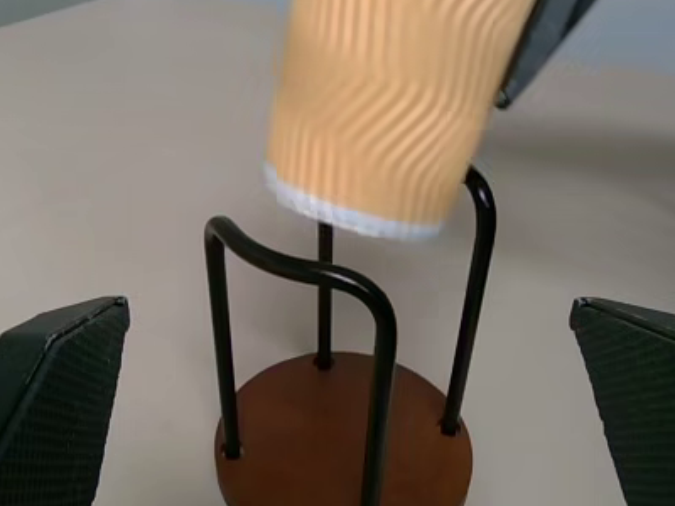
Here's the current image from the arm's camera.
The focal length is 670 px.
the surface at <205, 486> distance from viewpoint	25.8 cm
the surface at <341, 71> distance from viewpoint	17.6 cm
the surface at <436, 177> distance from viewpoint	18.8 cm
